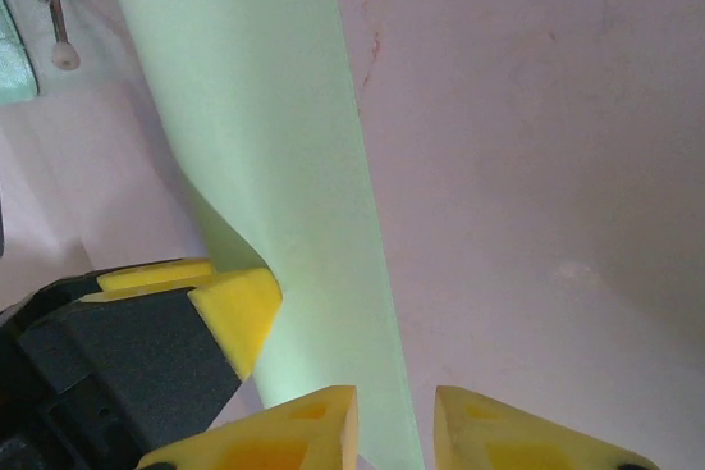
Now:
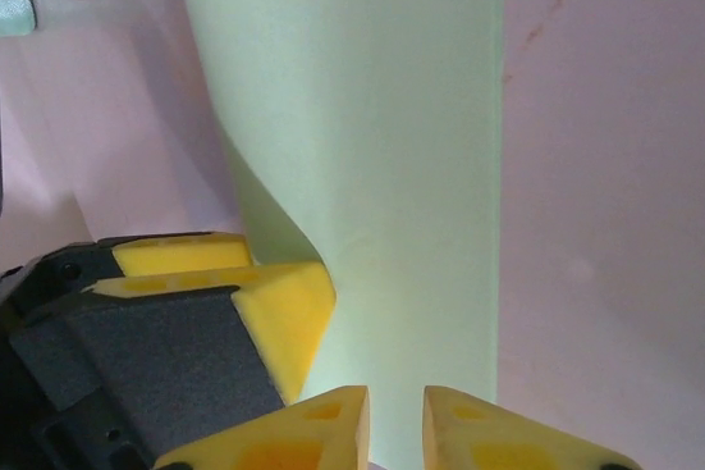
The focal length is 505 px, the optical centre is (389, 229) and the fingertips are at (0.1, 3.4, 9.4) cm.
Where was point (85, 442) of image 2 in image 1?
[81, 418]
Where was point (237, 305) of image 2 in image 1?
[193, 301]
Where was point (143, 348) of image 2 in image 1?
[122, 339]
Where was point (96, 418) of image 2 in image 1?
[89, 398]
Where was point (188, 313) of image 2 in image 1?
[155, 309]
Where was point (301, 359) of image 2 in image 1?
[252, 343]
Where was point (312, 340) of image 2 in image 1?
[262, 329]
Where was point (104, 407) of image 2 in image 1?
[94, 389]
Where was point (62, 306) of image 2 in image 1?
[56, 314]
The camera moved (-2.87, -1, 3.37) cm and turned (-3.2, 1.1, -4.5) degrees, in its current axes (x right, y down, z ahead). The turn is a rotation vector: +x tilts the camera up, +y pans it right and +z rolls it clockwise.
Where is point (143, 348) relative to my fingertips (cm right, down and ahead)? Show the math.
In image 1: (122, 339)
Lens distortion: small
With the camera's turn undone = (122, 339) rotated by (3.2, -1.1, 4.5) degrees = (105, 289)
Shift in y = 289 - 348 = -59 px
Pixels from centre = 289 - 229 = 60 px
Depth = (focal length · move down - pixels from centre · move ahead) / shift = (505 · (-1) - 60 · 3.37) / (-59) = (-505 - 202.2) / (-59) = -707.2 / (-59) = 12.0 cm
Right of the camera = (x - centre x) · depth / focal length = (143 - 389) · 12.0 / 505 = -5.8 cm
Down from the camera = (y - centre y) · depth / focal length = (348 - 229) · 12.0 / 505 = 2.8 cm
Offset = (right, down, depth) - fingertips = (-5.8, 2.8, 12.0) - (0.1, 3.4, 9.4) = (-5.9, -0.6, 2.6) cm
Between the fingers? no
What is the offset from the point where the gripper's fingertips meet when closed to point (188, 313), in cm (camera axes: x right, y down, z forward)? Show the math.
In image 1: (155, 309)
Lens distortion: small
With the camera's turn undone = (155, 309) rotated by (3.2, -1.1, 4.5) degrees = (140, 262)
Shift in y = 262 - 313 = -51 px
Pixels from centre = 262 - 229 = 33 px
Depth = (focal length · move down - pixels from centre · move ahead) / shift = (505 · (-1) - 33 · 3.37) / (-51) = (-505 - 111.21) / (-51) = -616.21 / (-51) = 12.1 cm
Right of the camera = (x - centre x) · depth / focal length = (188 - 389) · 12.1 / 505 = -4.8 cm
Down from the camera = (y - centre y) · depth / focal length = (313 - 229) · 12.1 / 505 = 2.0 cm
Offset = (right, down, depth) - fingertips = (-4.8, 2.0, 12.1) - (0.1, 3.4, 9.4) = (-4.9, -1.4, 2.7) cm
Between the fingers? no
